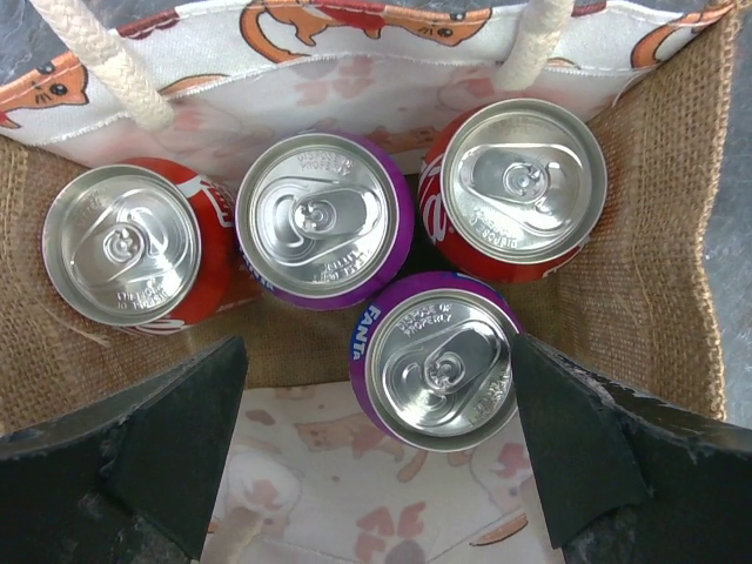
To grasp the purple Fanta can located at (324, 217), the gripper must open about 6 cm.
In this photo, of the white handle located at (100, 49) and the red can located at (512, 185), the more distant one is the red can.
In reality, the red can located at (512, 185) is 6 cm wide.
